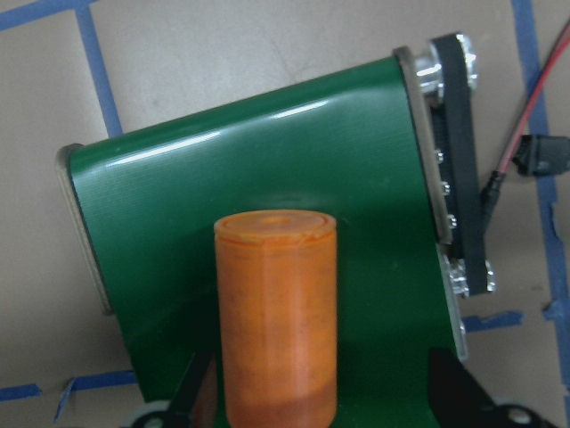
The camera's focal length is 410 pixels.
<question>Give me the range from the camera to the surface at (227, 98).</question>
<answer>About 243 millimeters from the camera.</answer>
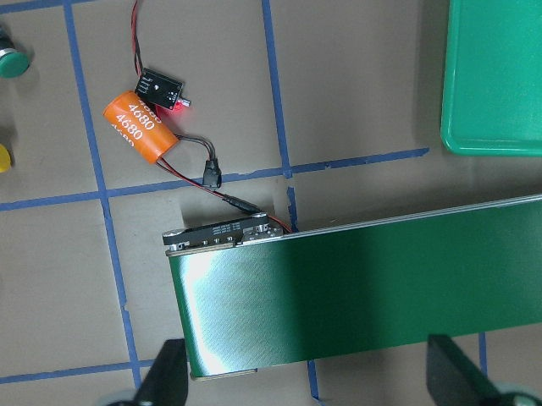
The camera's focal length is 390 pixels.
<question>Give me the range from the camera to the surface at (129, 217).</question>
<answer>About 511 millimeters from the camera.</answer>
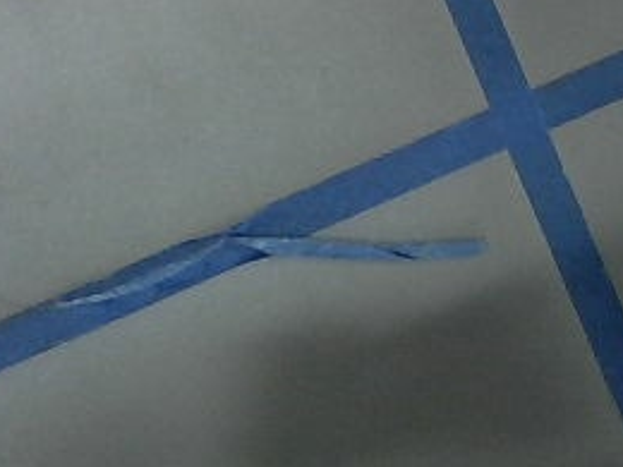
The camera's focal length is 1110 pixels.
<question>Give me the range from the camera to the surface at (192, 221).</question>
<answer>About 247 millimeters from the camera.</answer>
